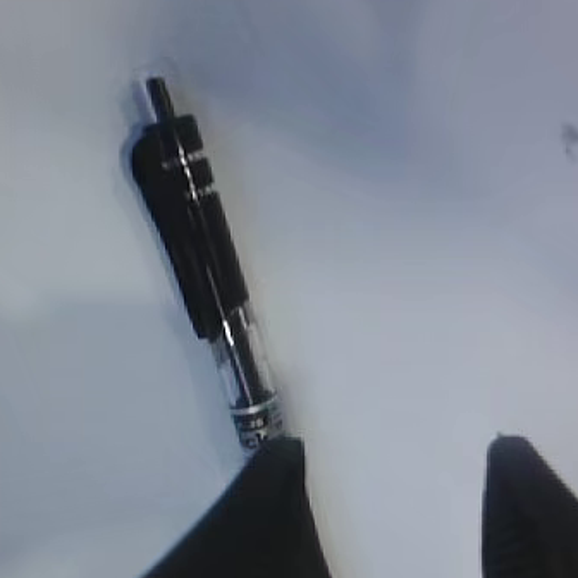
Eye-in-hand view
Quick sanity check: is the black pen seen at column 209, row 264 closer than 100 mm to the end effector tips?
yes
